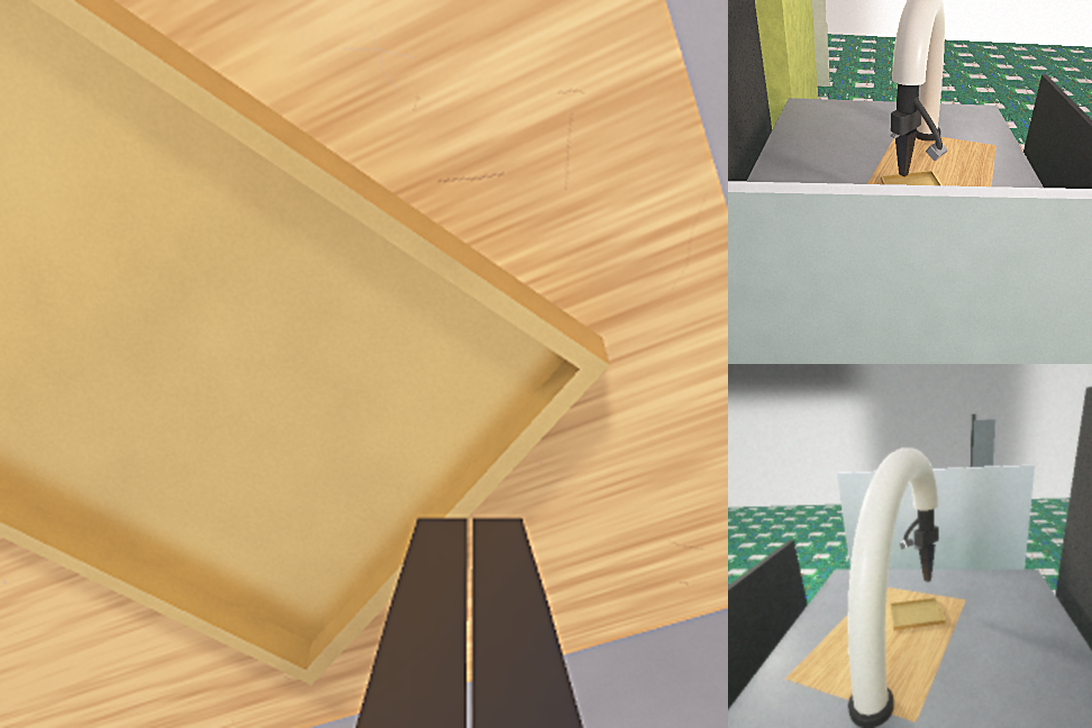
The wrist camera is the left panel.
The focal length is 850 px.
> Distance of the surface at (647, 168) relative to the surface at (323, 329)? Measure in cm. Digits only.
7.4
> Determine whether the tray at pixel (141, 306) is positioned at a distance of less than 30 cm from the camera.
Yes
> What is the distance between the camera and the surface at (647, 168)? Measure in cm. Digits only.
16.3
> closest to cam between the surface at (323, 329) and the surface at (672, 132)?
surface at (672, 132)
> Find the distance between the surface at (193, 396) and the tray at pixel (141, 306). Measure in cm. Digits only.
2.3
